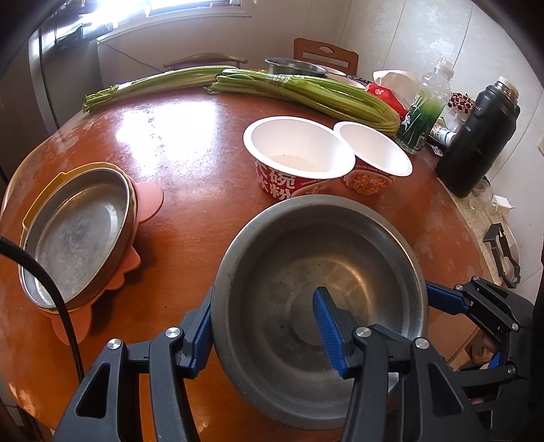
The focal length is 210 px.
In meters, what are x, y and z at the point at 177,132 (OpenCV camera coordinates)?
(-0.139, -0.159, 0.262)

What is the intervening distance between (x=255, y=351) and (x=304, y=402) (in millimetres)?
44

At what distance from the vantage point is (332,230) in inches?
5.57

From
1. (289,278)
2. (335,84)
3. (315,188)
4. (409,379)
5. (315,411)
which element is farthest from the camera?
(335,84)

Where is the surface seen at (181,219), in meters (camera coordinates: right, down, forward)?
(-0.083, -0.017, 0.182)

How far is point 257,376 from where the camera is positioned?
9.2 cm

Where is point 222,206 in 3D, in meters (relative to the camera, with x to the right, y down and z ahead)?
(-0.046, -0.030, 0.196)

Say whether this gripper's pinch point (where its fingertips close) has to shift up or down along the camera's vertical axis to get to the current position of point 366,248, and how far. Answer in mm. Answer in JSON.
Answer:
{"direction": "up", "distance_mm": 27}

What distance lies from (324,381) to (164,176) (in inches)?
9.64

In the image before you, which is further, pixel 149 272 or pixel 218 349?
pixel 149 272

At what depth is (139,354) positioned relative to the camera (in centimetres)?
6.3

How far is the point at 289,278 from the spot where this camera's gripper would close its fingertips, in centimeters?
1.7

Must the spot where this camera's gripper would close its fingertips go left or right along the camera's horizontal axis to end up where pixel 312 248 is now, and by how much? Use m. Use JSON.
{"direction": "right", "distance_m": 0.030}

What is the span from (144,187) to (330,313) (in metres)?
0.178

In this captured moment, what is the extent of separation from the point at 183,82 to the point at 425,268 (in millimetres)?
575

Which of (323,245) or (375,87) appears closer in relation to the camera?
(323,245)

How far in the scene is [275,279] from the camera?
0.134 meters

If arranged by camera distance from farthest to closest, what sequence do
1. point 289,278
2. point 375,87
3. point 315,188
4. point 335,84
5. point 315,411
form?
1. point 375,87
2. point 335,84
3. point 315,188
4. point 289,278
5. point 315,411

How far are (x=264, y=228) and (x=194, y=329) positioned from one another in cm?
6.6

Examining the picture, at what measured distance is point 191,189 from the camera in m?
0.203

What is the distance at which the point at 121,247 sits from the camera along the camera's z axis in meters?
0.120

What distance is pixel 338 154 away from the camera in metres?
0.199

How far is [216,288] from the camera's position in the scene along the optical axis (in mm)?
99

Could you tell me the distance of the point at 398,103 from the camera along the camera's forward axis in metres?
0.329

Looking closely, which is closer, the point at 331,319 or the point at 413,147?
the point at 331,319

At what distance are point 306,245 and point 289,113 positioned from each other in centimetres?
30.1

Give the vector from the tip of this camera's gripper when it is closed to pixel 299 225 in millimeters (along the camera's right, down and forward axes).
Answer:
(19, -43, 2)
